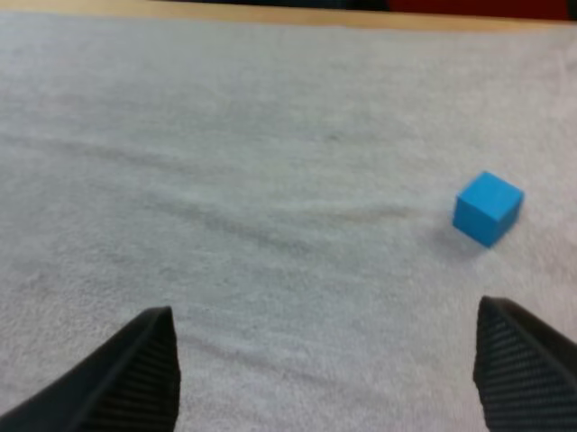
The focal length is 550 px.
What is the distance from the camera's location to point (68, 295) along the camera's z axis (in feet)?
1.567

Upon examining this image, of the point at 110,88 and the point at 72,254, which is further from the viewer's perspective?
the point at 110,88

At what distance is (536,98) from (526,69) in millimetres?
45

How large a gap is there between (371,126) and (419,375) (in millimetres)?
268

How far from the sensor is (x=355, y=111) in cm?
58.2

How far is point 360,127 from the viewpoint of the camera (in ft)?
1.860

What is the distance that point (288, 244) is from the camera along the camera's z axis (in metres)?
0.486

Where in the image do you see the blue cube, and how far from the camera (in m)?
(487, 210), 0.441 m

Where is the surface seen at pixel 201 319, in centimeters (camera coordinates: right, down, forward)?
(-7.7, 7.8, 45.0)

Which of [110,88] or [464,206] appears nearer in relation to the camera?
[464,206]

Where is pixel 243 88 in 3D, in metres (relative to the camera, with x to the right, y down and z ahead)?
(-0.058, -0.155, 0.628)

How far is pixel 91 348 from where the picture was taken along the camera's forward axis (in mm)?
441

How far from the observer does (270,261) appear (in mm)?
478

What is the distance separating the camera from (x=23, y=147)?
605 millimetres

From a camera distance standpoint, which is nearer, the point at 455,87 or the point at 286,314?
the point at 286,314

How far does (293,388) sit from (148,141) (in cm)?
32.0

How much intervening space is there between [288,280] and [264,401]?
0.105m

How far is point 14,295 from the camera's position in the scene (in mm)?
483
